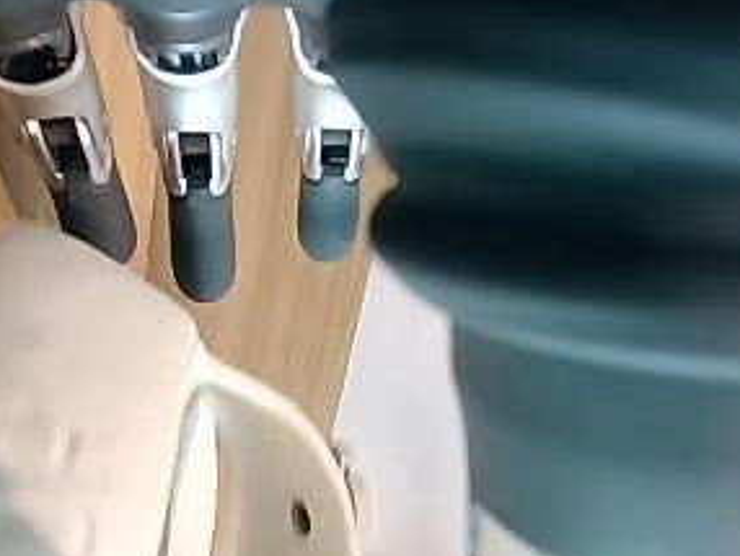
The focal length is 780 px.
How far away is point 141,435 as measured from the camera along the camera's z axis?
0.089m

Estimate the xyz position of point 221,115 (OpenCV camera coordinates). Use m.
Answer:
(-0.026, -0.028, 0.139)

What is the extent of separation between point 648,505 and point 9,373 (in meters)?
0.070

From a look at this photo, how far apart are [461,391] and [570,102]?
0.033 meters

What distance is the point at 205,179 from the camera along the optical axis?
0.146 meters

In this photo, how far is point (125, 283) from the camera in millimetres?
93

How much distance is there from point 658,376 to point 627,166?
0.015m

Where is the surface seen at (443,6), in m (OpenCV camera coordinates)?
(0.005, -0.019, 0.061)

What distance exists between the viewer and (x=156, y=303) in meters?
0.096

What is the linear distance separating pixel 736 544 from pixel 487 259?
0.027 metres

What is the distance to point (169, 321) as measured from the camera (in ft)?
0.315

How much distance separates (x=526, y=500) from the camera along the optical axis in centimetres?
6.9

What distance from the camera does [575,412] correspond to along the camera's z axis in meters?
0.060

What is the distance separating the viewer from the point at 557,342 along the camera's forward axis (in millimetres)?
57

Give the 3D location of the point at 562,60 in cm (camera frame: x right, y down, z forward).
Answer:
(1.1, -1.2, 5.0)

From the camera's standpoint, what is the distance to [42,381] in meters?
0.088
